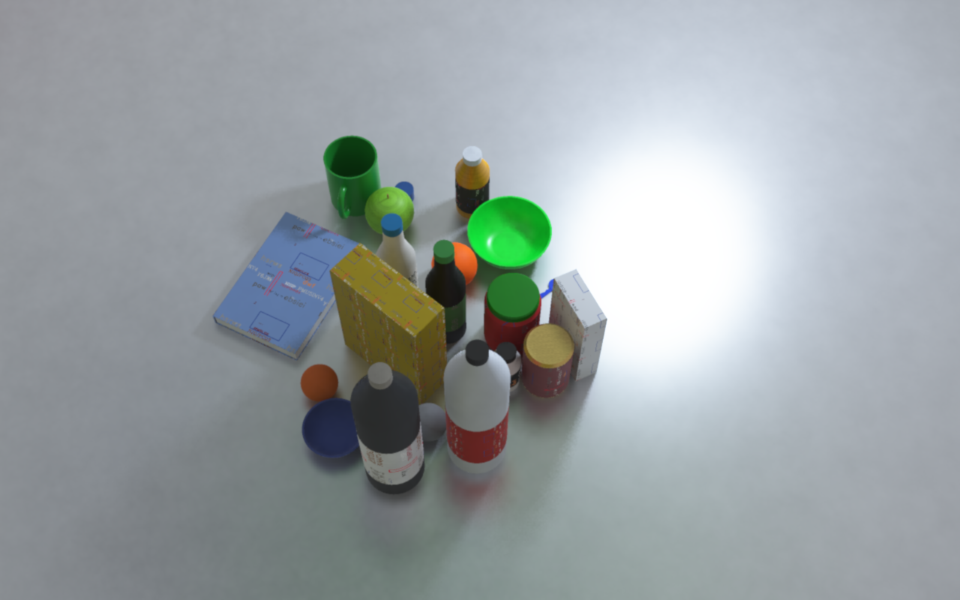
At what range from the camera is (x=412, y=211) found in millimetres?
1866

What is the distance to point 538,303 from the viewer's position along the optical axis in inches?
66.98

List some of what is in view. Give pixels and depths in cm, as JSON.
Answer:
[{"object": "mug", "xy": [351, 163], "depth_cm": 192.7}, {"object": "box", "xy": [390, 319], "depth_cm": 156.7}]

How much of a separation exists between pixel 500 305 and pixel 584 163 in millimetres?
400

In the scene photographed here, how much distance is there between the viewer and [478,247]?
73.22 inches

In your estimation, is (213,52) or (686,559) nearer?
(686,559)

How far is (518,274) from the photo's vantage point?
1719 mm

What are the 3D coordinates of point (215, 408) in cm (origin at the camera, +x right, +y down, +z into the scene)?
(-40.1, 16.4, 174.0)

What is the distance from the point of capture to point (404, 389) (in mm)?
1468

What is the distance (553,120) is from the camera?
6.621 feet

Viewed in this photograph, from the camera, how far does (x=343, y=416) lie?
172.7 centimetres

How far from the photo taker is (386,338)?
5.360ft

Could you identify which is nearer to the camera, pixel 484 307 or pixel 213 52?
pixel 484 307

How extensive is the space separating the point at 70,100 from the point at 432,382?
87.3 cm

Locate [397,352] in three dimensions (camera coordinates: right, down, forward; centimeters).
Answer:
(-11.9, 7.6, 164.5)

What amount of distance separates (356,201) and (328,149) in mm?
96

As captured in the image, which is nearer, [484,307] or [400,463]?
[400,463]

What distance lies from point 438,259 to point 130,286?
55.7 cm
